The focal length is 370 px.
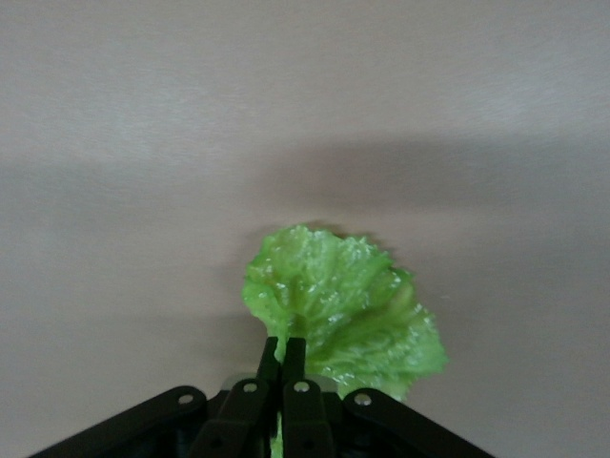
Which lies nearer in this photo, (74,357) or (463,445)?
(463,445)

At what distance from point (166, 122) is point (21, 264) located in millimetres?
101

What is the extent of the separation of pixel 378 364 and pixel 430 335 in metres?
0.03

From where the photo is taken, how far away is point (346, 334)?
161mm

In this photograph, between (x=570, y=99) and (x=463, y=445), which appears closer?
(x=463, y=445)

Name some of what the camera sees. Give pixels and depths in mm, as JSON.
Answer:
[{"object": "lettuce", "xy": [342, 309], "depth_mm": 161}]

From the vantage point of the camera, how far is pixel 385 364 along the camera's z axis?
0.541 feet

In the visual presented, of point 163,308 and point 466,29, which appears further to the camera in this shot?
point 163,308

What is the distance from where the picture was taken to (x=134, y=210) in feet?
0.56

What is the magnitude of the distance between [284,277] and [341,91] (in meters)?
0.08

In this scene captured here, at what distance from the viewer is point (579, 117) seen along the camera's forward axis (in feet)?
0.52

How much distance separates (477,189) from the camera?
167 mm

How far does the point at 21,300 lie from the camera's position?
18.2cm

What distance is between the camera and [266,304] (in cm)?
16.0

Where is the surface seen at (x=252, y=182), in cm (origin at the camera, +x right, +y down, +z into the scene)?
(-2.5, -2.3, 16.7)

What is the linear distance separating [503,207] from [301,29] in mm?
119

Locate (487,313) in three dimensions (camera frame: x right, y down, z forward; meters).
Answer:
(0.088, 0.039, 0.181)

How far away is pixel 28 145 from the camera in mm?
165
